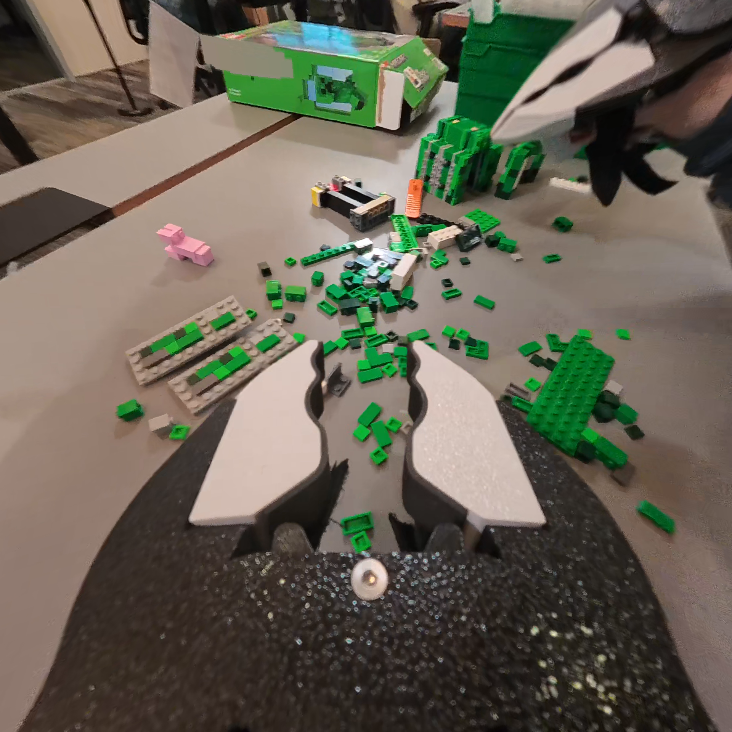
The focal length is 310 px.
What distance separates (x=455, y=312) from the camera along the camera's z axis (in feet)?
0.836

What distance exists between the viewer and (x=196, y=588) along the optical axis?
4.9cm

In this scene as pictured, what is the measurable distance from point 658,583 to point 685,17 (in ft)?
1.015

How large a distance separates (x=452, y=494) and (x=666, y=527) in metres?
0.180

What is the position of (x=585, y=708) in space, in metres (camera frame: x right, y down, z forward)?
(0.027, 0.042, 0.038)

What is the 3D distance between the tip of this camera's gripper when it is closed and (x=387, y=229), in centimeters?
22.4

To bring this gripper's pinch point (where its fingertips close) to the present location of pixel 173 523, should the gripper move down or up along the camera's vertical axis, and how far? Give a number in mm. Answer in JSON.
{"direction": "down", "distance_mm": 40}

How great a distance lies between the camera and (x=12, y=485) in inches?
6.37

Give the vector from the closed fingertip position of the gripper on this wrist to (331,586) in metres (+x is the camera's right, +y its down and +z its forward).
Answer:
(-0.006, 0.044, -0.095)

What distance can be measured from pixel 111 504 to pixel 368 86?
0.566 metres

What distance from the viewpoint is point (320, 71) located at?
0.447m

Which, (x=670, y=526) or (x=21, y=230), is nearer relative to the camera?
(x=670, y=526)

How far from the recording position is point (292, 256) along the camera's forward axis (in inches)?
11.34

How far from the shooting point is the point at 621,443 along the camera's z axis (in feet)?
0.635

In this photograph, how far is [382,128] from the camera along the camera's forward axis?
0.484 metres

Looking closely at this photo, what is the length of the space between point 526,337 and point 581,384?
5.1cm

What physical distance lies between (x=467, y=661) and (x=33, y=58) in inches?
178.68

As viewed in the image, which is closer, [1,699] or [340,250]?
[1,699]

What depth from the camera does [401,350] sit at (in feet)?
0.737

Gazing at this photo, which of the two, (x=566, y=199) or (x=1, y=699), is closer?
(x=1, y=699)

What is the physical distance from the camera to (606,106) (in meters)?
0.198

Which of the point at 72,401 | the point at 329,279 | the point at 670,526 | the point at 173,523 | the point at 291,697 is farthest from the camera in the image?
the point at 329,279

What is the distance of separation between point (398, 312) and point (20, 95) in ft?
13.498

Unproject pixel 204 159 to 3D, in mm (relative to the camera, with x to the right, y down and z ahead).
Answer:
(-208, -265, 394)

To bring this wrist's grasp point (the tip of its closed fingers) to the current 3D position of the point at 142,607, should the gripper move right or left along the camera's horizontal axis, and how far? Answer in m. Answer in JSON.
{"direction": "left", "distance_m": 0.036}

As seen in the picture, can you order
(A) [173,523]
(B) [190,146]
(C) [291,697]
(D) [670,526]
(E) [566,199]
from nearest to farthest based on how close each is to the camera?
(C) [291,697], (A) [173,523], (D) [670,526], (E) [566,199], (B) [190,146]

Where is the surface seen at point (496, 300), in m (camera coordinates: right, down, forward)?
(0.113, -0.057, 0.266)
